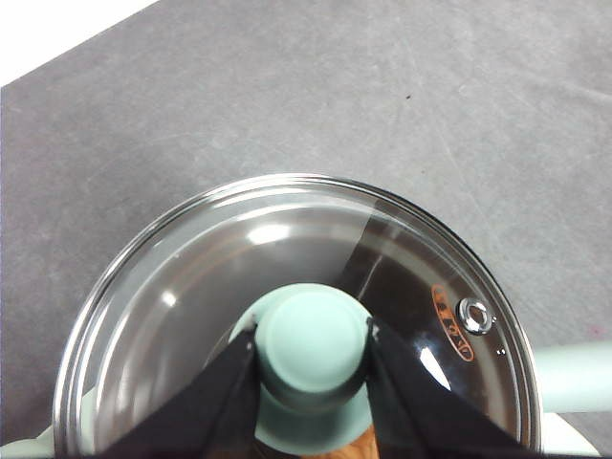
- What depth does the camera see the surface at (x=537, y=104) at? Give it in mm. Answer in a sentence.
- In camera coordinates, the surface at (x=537, y=104) has a depth of 434 millimeters.
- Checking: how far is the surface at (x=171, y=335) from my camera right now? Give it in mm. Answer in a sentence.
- The distance between the lens and the surface at (x=171, y=335) is 160 millimeters.
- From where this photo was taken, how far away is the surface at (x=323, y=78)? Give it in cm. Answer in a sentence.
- The z-distance from the camera to the surface at (x=323, y=78) is 43.7 centimeters.
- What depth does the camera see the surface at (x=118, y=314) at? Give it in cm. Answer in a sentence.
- The surface at (x=118, y=314) sits 15.3 centimeters from the camera.
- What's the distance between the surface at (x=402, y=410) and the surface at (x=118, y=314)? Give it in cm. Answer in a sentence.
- The distance separating the surface at (x=402, y=410) and the surface at (x=118, y=314) is roughly 11.0 centimeters.
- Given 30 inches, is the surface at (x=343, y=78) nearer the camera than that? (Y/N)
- Y.
